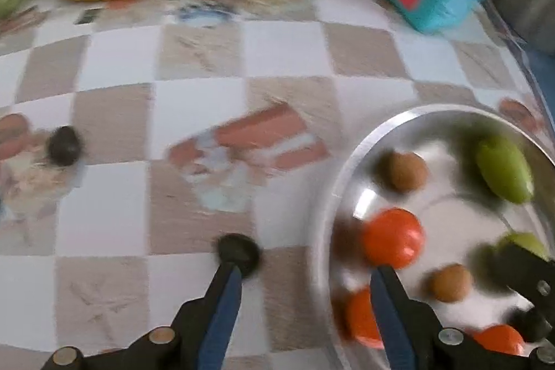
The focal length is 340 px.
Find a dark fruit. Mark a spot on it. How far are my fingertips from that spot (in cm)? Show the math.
Where the fingertips would meet: at (301, 270), depth ≈ 13.1 cm
Dark fruit: at (237, 254), depth ≈ 17.5 cm
Ahead = object depth − fingertip depth = 17.5 − 13.1 = 4.4 cm
Right of the fingertips ≈ -3.4 cm
Down from the fingertips ≈ 0.4 cm
Straight-line distance = √(ahead² + right² + down²) = √(4.4² + (-3.4)² + 0.4²) = 5.6 cm
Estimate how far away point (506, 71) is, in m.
0.297
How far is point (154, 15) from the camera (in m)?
0.249
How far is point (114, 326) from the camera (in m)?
0.165
